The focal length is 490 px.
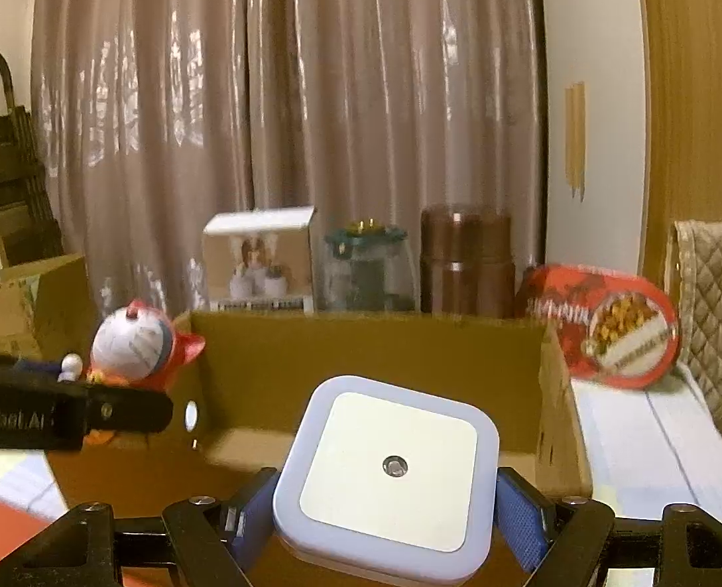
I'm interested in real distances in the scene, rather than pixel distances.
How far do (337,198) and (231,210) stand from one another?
0.367m

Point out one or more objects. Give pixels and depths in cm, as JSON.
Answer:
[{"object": "cardboard box", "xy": [376, 357], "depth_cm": 42.1}, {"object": "red food pack", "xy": [608, 327], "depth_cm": 51.8}, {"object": "square white night light", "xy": [389, 480], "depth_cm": 12.5}]

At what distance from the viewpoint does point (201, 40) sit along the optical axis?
1.425 metres

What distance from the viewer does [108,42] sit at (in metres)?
1.473

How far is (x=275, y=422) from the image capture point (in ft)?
1.550

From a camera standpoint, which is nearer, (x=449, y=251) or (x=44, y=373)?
(x=44, y=373)

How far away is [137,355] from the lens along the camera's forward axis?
198 mm

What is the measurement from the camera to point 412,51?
1.339 meters

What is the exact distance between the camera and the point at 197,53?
1.445 metres

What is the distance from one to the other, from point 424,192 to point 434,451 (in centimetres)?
136.9

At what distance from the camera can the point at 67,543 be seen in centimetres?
6.8

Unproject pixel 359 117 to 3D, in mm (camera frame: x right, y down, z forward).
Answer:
(-11, -538, 1454)

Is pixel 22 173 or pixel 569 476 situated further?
pixel 22 173

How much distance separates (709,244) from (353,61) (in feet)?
3.881

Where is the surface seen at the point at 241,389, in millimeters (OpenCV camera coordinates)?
(-117, 91, 469)

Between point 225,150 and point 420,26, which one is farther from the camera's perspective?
point 225,150

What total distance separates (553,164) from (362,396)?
4.078 ft

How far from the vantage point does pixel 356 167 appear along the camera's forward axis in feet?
4.935
